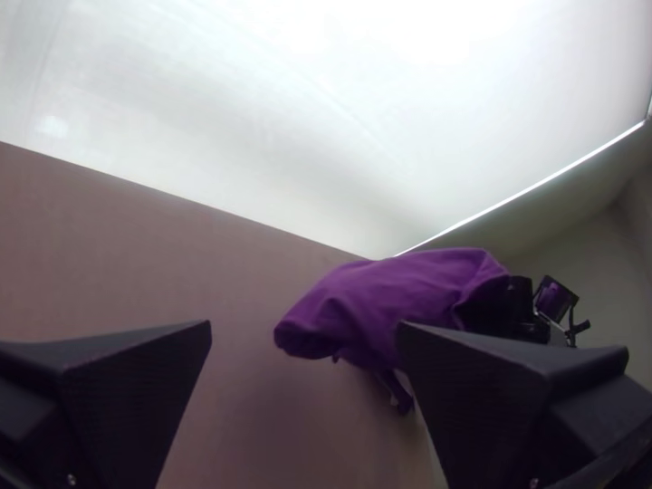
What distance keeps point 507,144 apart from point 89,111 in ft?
3.134

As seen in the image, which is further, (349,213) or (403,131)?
(349,213)

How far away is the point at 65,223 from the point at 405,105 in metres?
0.601

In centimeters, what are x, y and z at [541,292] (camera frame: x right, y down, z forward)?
(33.4, 7.0, 39.6)

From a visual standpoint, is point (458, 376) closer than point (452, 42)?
Yes

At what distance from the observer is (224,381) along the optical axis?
370 millimetres

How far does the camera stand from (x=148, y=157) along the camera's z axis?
0.490 m

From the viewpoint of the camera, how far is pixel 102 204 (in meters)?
0.331

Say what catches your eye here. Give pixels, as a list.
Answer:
- shirt (388, 302)

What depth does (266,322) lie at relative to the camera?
47.9 cm

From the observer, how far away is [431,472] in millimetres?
667

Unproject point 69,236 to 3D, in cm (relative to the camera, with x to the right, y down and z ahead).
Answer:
(-30.0, -1.1, 27.7)

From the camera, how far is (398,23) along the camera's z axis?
393 millimetres

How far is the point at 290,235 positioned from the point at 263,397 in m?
0.326

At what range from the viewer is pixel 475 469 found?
0.057 metres

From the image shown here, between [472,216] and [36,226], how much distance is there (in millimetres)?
1218

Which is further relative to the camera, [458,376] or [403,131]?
[403,131]

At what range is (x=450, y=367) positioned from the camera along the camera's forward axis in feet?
0.246
